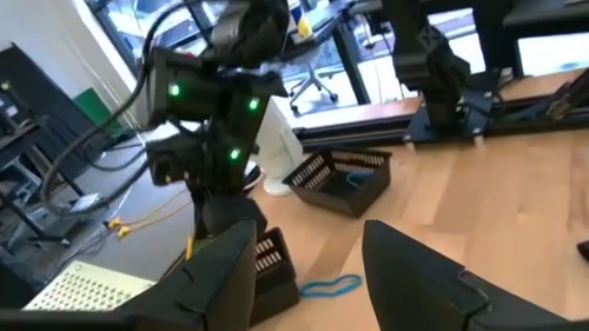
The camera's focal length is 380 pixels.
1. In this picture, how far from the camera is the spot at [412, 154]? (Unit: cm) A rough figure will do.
65 cm
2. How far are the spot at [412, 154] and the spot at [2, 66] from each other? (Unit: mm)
4758 mm
